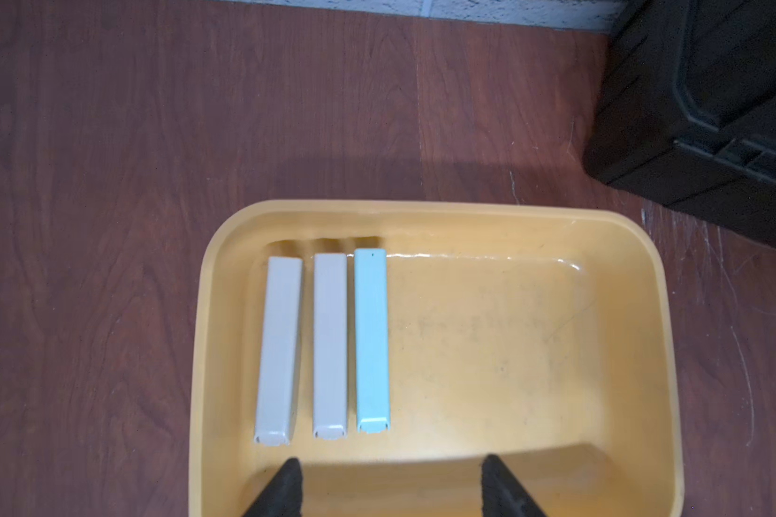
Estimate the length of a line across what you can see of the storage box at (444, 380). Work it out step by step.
Real size ≈ 35.7 cm
Edges: (192, 380), (676, 380)
Apparent size = 676 − 192 = 484 px
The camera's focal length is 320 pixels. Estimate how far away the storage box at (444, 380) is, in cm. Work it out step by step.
Distance = focal length × real size / apparent size = 320 × 35.7 / 484 = 23.6 cm
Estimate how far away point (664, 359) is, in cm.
25.0
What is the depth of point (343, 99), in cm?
31.6
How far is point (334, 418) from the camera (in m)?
0.250
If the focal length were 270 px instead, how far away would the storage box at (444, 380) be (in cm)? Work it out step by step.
Distance = focal length × real size / apparent size = 270 × 35.7 / 484 = 19.9 cm
